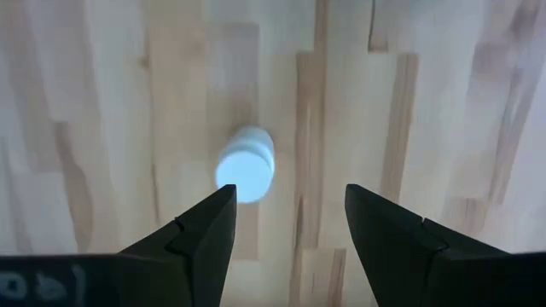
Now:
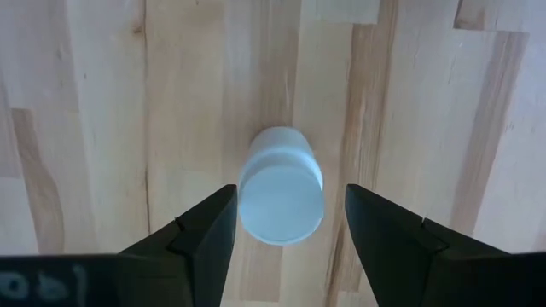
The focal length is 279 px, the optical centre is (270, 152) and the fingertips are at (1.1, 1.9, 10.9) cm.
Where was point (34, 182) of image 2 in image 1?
[70, 178]
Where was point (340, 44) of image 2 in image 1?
[289, 67]
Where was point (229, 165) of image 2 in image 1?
[214, 157]
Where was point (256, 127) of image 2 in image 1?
[231, 127]
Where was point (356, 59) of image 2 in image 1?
[300, 77]
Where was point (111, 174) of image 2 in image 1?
[127, 169]
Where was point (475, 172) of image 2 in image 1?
[394, 156]
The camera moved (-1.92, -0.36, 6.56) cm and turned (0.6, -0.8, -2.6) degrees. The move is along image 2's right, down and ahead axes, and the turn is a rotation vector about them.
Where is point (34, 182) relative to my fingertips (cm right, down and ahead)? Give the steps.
Same point in image 1: (70, 178)
Lens distortion: small
Without the rotation = (70, 178) rotated by (-0.6, 0.8, 2.6) degrees = (75, 172)
Shift in x = 75 − 34 = 41 px
Pixels from centre = 75 − 270 = -195 px
Depth = (focal length × move right − pixels from centre × move ahead) ÷ shift = (279 × (-1.92) − (-195) × 6.56) ÷ 41 = (-535.68 − (-1279.2)) ÷ 41 = 743.52 ÷ 41 = 18.1 cm
Right of the camera ≈ -15.6 cm
Down from the camera ≈ 2.0 cm
Offset = (right, down, depth) − fingertips = (-15.6, 2.0, 18.1) − (1.1, 1.9, 10.9) = (-16.7, 0.1, 7.2) cm
Would closing now pinch that exact spot? no
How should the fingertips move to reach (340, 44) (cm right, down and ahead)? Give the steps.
Same point in image 1: (289, 67)
Lens distortion: small
Without the rotation = (289, 67) rotated by (-0.6, 0.8, 2.6) degrees = (297, 71)
Shift in x = 297 − 340 = -43 px
Pixels from centre = 297 − 270 = 27 px
Depth = (focal length × move right − pixels from centre × move ahead) ÷ shift = (279 × (-1.92) − 27 × 6.56) ÷ (-43) = (-535.68 − 177.12) ÷ (-43) = -712.8 ÷ (-43) = 16.6 cm
Right of the camera = (x − centre x) × depth ÷ focal length = (340 − 270) × 16.6 ÷ 279 = 4.2 cm
Down from the camera = (y − centre y) × depth ÷ focal length = (44 − 152) × 16.6 ÷ 279 = -6.4 cm
Offset = (right, down, depth) − fingertips = (4.2, -6.4, 16.6) − (1.1, 1.9, 10.9) = (3.1, -8.3, 5.7) cm
Would closing now pinch that exact spot? no
